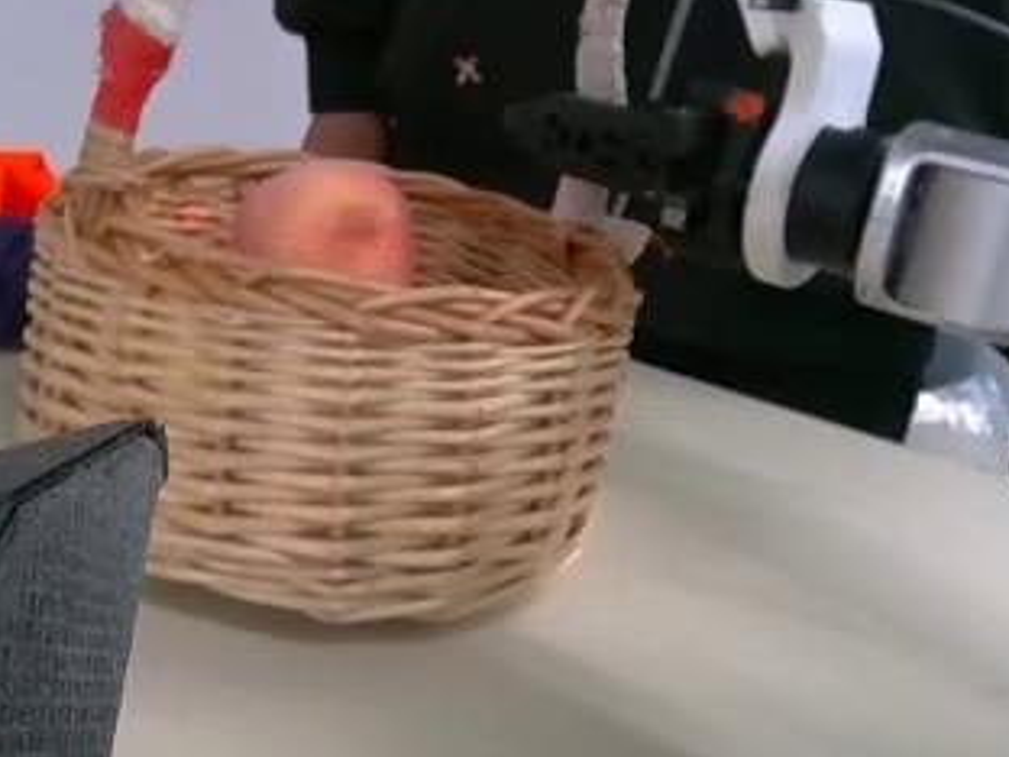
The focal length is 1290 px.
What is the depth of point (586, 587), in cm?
43.8
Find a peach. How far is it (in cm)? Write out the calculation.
Location: (331, 211)
Edge pixels: (244, 197), (412, 229)
Apparent size = sqrt((412 - 244)^2 + (229 - 197)^2) = 171 px
True size: about 5.8 cm
Distance from the camera = focal length * true size / apparent size = 1290 * 5.8 / 171 = 43.8 cm
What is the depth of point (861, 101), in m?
0.412
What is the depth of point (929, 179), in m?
0.385
